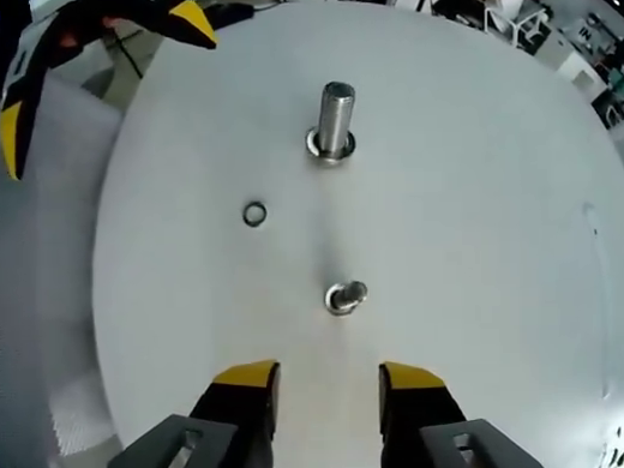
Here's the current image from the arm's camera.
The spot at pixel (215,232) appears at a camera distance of 17.0 cm.
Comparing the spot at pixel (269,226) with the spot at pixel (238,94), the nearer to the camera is the spot at pixel (269,226).
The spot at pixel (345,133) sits 16.1 cm from the camera.
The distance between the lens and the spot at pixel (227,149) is 19.4 cm.
